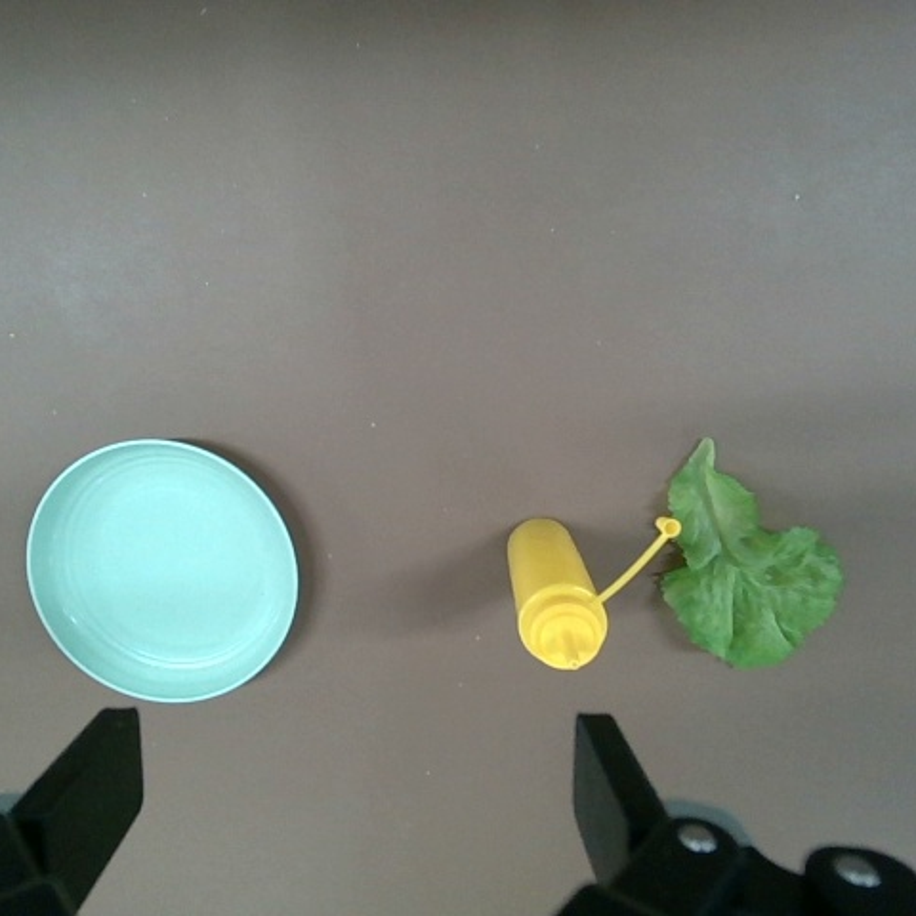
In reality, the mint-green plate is 0.197m wide.
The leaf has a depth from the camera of 0.520m.
